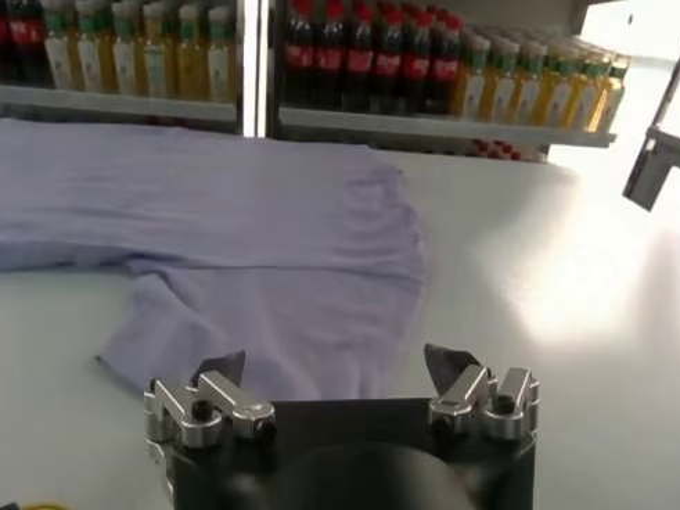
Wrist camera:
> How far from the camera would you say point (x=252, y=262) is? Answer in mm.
Around 343 mm.
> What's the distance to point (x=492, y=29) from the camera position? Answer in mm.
It's about 1284 mm away.
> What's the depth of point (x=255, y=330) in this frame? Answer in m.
That's 0.273 m.
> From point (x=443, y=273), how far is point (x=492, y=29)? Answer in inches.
roughly 46.2 in
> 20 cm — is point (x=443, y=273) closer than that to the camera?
nope
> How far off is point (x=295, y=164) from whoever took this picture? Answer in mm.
Roughly 553 mm from the viewpoint.
